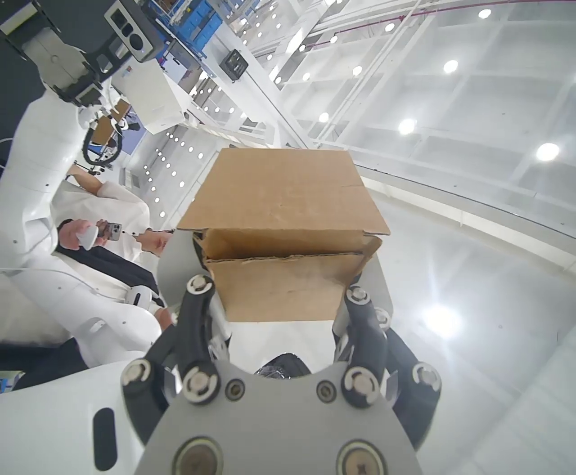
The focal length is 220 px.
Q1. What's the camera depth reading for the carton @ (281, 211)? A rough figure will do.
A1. 0.1 m

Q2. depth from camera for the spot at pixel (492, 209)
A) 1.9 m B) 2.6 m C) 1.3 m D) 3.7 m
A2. D

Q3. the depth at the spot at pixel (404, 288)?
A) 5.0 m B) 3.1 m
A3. A

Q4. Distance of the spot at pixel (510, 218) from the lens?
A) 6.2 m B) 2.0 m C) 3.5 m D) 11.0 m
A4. C

